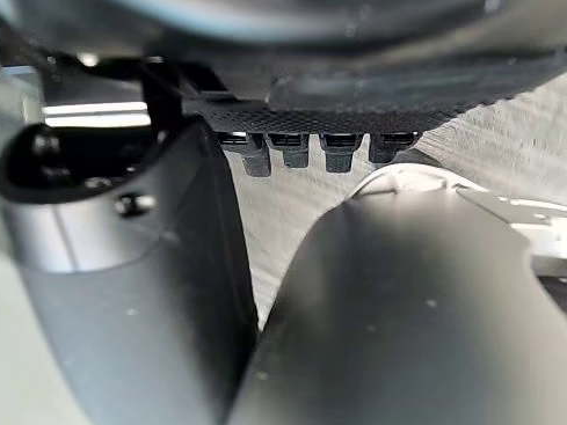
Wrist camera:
(1) Is it pixel (398, 236) or pixel (129, 376) that's farther from the camera?
Solution: pixel (398, 236)
(2) Which object lies further away from the lens, pixel (50, 253) or pixel (485, 309)?
Solution: pixel (485, 309)
(3) Find the depth of pixel (233, 247). In inches, please.
Solution: 2.5 in
(4) Give me the depth of pixel (509, 331). In inches, please.
Solution: 2.5 in
(5) Depth to pixel (314, 338), please. In inches, please.
Solution: 2.8 in
(6) need distance pixel (314, 338) to pixel (398, 236)
In inches, please.
Solution: 1.6 in
(7) In three-dimensional space, how far apart are pixel (233, 247) and pixel (509, 331) (inches)?
Solution: 2.2 in
